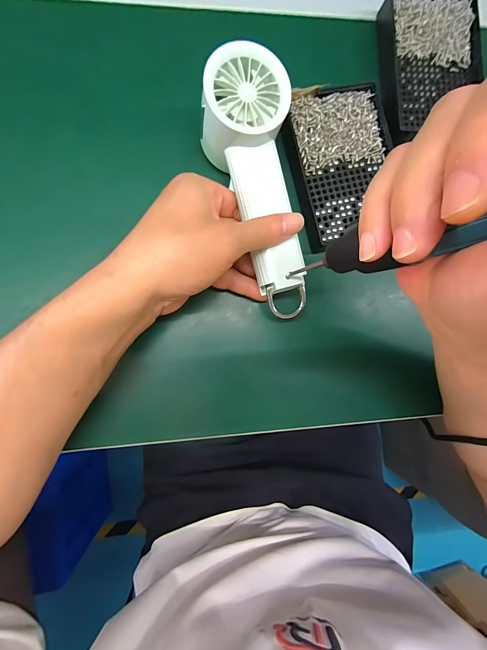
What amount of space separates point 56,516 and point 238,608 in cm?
63.1

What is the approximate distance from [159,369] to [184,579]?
19.2 centimetres

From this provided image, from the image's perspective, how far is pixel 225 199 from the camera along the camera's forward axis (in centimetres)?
22.1

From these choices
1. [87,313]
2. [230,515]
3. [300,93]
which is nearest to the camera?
[87,313]

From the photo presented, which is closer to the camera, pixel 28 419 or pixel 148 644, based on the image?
pixel 28 419

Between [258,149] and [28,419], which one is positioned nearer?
[28,419]

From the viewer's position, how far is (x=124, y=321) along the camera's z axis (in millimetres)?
179

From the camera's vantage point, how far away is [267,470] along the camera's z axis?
39.9cm

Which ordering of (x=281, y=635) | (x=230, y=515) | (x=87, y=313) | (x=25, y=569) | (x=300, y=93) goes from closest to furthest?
1. (x=87, y=313)
2. (x=281, y=635)
3. (x=300, y=93)
4. (x=230, y=515)
5. (x=25, y=569)

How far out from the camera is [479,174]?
0.083 meters

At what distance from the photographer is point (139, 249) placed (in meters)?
0.173

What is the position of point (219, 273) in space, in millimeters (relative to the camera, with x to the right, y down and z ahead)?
(-16, -34, 190)

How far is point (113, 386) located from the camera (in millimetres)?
232

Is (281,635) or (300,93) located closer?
(281,635)

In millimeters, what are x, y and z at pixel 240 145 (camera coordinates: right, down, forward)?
(-3, -137, 220)

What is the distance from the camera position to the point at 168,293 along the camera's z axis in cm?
18.4

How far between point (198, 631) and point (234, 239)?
0.954ft

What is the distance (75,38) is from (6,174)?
13.7 centimetres

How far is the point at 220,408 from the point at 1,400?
16.1cm

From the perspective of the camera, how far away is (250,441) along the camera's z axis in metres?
0.413

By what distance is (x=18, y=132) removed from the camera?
0.898 ft

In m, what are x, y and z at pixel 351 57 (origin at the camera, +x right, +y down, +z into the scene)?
(0.103, -0.255, 0.274)

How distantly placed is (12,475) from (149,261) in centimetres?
15.7
